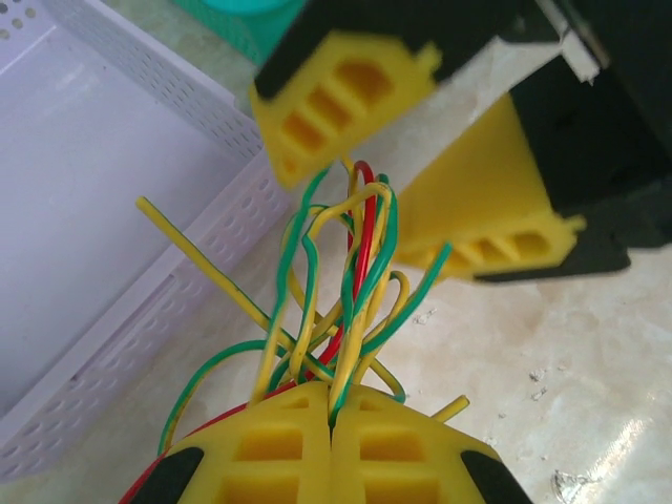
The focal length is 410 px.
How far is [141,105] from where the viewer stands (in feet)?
1.114

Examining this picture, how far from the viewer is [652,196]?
7.2 centimetres

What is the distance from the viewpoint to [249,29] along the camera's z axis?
252 millimetres

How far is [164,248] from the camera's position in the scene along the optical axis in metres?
0.294

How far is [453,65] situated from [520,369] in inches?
8.66

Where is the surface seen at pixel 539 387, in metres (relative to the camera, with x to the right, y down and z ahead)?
(0.121, 0.076, 0.235)

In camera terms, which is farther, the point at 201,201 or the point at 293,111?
the point at 201,201

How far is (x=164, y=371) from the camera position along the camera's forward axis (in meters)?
0.267

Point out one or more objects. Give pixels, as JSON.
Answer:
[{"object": "cables", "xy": [352, 273]}]

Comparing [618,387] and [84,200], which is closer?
[618,387]

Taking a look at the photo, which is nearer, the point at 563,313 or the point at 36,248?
the point at 563,313

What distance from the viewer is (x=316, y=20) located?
0.218 feet

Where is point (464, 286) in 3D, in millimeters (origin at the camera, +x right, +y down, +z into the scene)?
(85, 19, 260)

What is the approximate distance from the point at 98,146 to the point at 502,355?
337 millimetres

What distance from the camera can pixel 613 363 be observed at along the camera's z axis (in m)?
0.234

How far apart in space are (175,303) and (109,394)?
7.4cm

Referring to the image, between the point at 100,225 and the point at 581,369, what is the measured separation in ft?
1.104

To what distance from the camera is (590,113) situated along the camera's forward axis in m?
0.090
